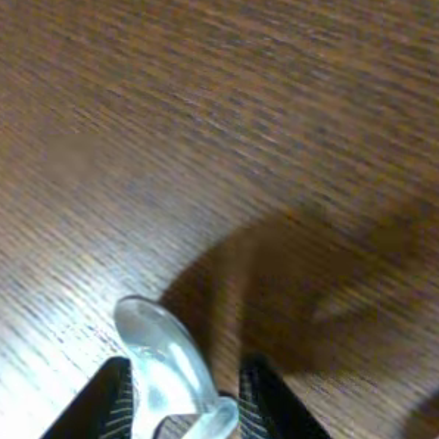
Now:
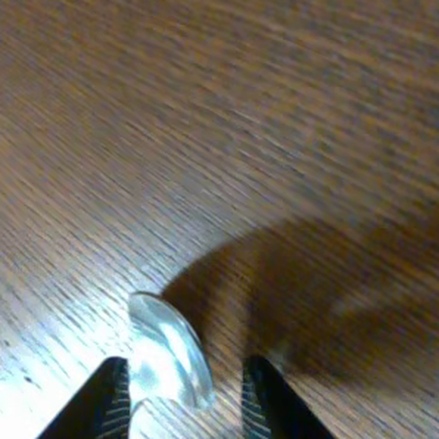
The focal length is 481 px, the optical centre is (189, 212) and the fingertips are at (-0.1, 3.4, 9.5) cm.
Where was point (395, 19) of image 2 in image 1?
[324, 3]
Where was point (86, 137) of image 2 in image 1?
[35, 126]
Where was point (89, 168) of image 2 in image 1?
[39, 157]
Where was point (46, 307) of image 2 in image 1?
[4, 299]
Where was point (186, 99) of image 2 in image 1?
[130, 85]
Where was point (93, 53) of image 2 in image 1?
[38, 42]
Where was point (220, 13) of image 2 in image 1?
out of view
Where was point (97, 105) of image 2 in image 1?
[45, 93]
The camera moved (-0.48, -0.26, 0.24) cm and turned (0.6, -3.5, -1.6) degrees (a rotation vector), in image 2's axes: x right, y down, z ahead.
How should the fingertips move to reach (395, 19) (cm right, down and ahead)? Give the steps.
In image 1: (324, 3)
Lens distortion: small
Without the rotation = (324, 3) rotated by (-0.6, 3.5, 1.6) degrees = (361, 9)
Shift in x = 361 − 395 = -34 px
Pixels from centre = 361 − 189 = 172 px
Depth = (focal length × move right − pixels from centre × move ahead) ÷ shift = (481 × (-0.48) − 172 × 0.24) ÷ (-34) = (-230.88 − 41.28) ÷ (-34) = -272.16 ÷ (-34) = 8.0 cm
Right of the camera = (x − centre x) × depth ÷ focal length = (395 − 189) × 8.0 ÷ 481 = 3.4 cm
Down from the camera = (y − centre y) × depth ÷ focal length = (19 − 212) × 8.0 ÷ 481 = -3.2 cm
Offset = (right, down, depth) − fingertips = (3.4, -3.2, 8.0) − (-0.1, 3.4, 9.5) = (3.5, -6.6, -1.5) cm
Between the fingers? no
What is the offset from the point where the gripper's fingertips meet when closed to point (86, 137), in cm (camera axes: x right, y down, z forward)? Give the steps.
In image 1: (35, 126)
Lens distortion: small
Without the rotation = (35, 126) rotated by (-0.6, 3.5, 1.6) degrees = (69, 129)
Shift in x = 69 − 86 = -17 px
Pixels from centre = 69 − 189 = -120 px
Depth = (focal length × move right − pixels from centre × move ahead) ÷ shift = (481 × (-0.48) − (-120) × 0.24) ÷ (-17) = (-230.88 − (-28.8)) ÷ (-17) = -202.08 ÷ (-17) = 11.9 cm
Right of the camera = (x − centre x) × depth ÷ focal length = (86 − 189) × 11.9 ÷ 481 = -2.5 cm
Down from the camera = (y − centre y) × depth ÷ focal length = (137 − 212) × 11.9 ÷ 481 = -1.9 cm
Offset = (right, down, depth) − fingertips = (-2.5, -1.9, 11.9) − (-0.1, 3.4, 9.5) = (-2.4, -5.3, 2.4) cm
Between the fingers? no
